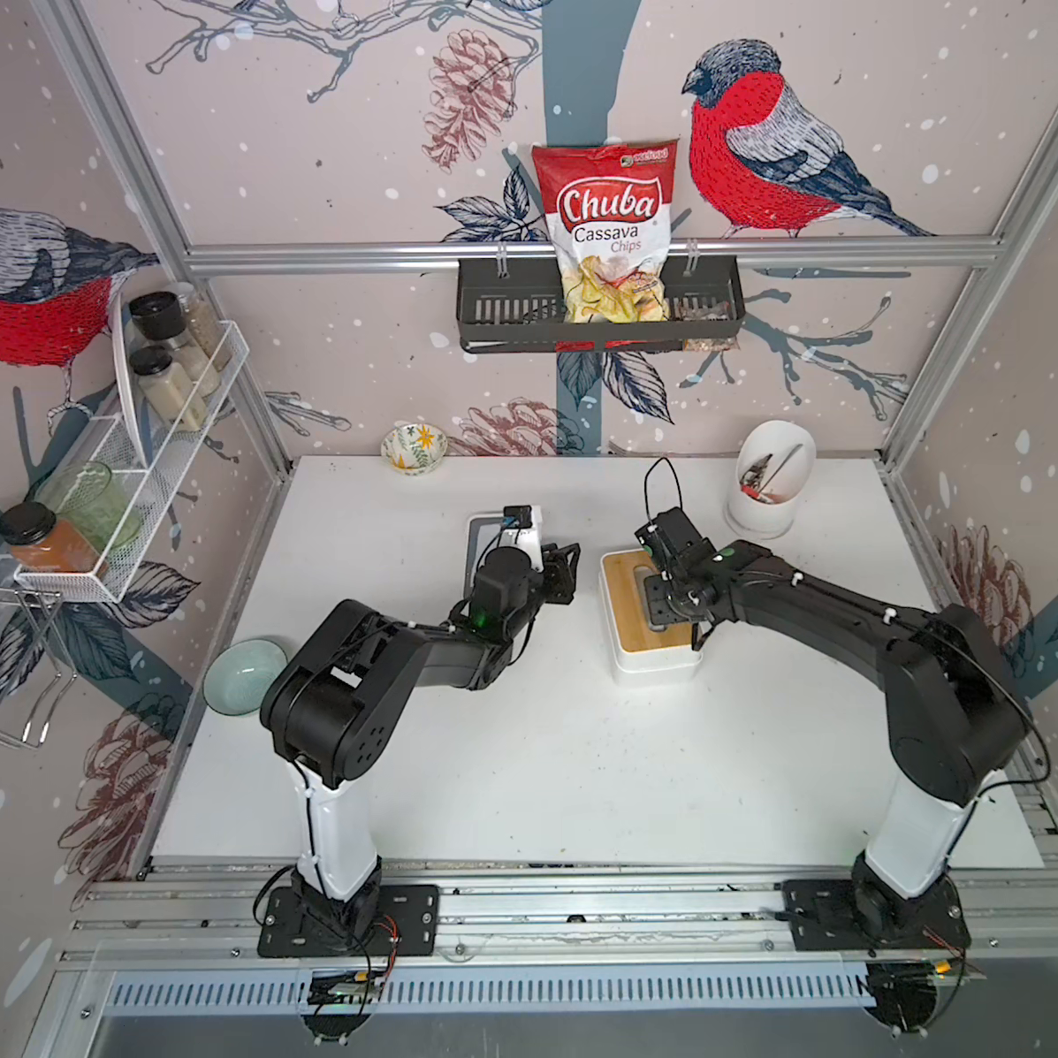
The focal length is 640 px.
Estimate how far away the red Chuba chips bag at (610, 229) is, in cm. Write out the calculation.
Endpoints: (548, 229), (671, 229)
Physical size: about 16.1 cm
Apparent size = 671 - 548 = 123 px
Depth = focal length * physical size / apparent size = 640 * 16.1 / 123 = 83.8 cm
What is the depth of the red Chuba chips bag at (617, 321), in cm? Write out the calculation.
Endpoints: (563, 322), (671, 320)
Physical size: about 15.0 cm
Apparent size = sqrt((671 - 563)^2 + (322 - 320)^2) = 108 px
Depth = focal length * physical size / apparent size = 640 * 15.0 / 108 = 88.9 cm
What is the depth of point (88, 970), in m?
0.719
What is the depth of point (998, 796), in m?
0.836
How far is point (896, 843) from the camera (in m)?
0.610
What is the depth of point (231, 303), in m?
1.008
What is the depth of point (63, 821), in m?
0.745
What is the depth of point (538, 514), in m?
0.868
